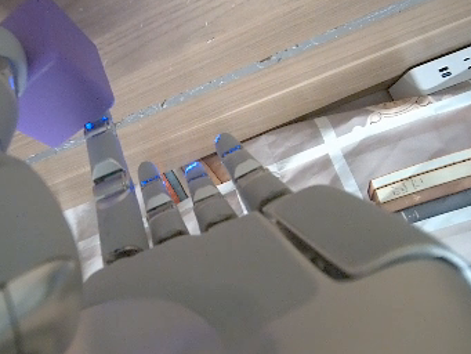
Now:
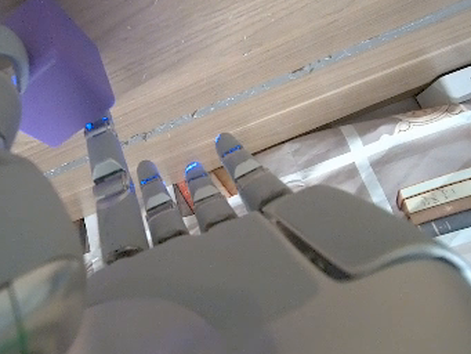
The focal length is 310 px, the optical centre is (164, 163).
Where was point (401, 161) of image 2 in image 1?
[372, 152]
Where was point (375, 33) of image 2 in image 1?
[340, 22]
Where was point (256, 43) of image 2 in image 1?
[219, 29]
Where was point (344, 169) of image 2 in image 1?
[318, 160]
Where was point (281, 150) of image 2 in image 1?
[258, 142]
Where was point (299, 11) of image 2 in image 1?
out of view
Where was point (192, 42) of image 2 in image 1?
[151, 26]
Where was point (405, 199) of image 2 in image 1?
[376, 189]
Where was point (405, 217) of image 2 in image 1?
[376, 207]
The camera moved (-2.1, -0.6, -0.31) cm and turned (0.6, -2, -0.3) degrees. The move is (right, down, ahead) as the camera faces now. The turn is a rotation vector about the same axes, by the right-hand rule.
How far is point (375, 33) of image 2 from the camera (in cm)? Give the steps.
In image 1: (340, 22)
Lens distortion: small, but non-square pixels can throw off triangulation
Depth ~ 28.4 cm
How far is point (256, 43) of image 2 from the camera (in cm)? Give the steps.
In image 1: (219, 29)
Lens distortion: small, but non-square pixels can throw off triangulation
Depth ~ 24.4 cm
